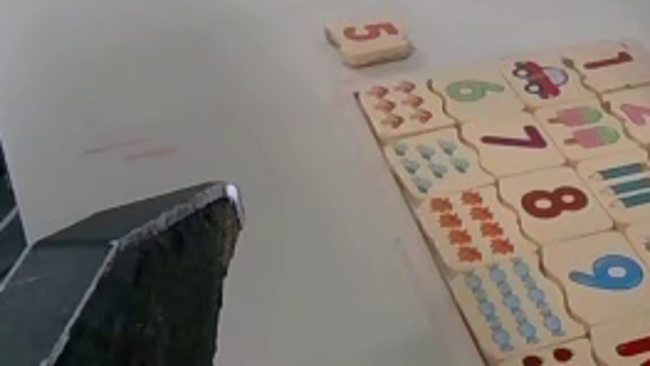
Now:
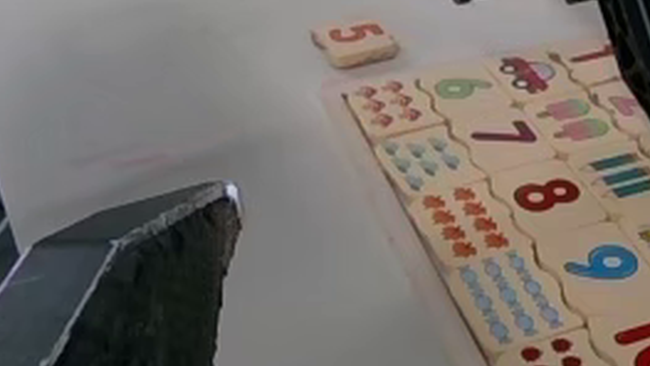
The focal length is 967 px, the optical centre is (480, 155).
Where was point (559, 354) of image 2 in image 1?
[561, 364]
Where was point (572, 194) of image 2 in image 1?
[580, 201]
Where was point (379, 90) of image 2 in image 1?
[391, 90]
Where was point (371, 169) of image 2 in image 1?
[380, 169]
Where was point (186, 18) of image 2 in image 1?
[203, 11]
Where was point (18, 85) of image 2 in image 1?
[34, 73]
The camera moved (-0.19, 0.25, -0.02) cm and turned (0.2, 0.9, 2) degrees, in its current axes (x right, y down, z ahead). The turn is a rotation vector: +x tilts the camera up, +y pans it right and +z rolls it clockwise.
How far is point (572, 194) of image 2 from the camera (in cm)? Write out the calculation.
In image 1: (580, 201)
Lens distortion: small
Without the rotation = (580, 201) rotated by (-0.2, -0.9, -2) degrees = (566, 201)
Parallax in y = 201 - 194 = 7 px, too small to triangulate
Depth ≈ 30.9 cm
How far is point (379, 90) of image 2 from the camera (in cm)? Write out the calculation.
In image 1: (391, 90)
Lens distortion: small
Without the rotation = (391, 90) rotated by (-0.2, -0.9, -2) degrees = (374, 97)
Parallax in y = 97 - 90 = 7 px, too small to triangulate
Depth ≈ 36.7 cm
